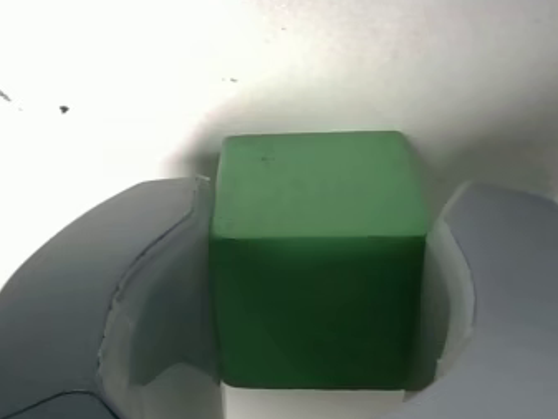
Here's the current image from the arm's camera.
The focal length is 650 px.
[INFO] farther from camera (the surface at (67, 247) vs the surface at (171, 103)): The surface at (171, 103)
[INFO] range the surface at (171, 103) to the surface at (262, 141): 0.9 in
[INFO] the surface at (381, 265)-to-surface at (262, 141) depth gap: 1.1 in
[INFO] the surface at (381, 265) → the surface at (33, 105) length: 3.4 in
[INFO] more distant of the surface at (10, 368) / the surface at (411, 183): The surface at (411, 183)
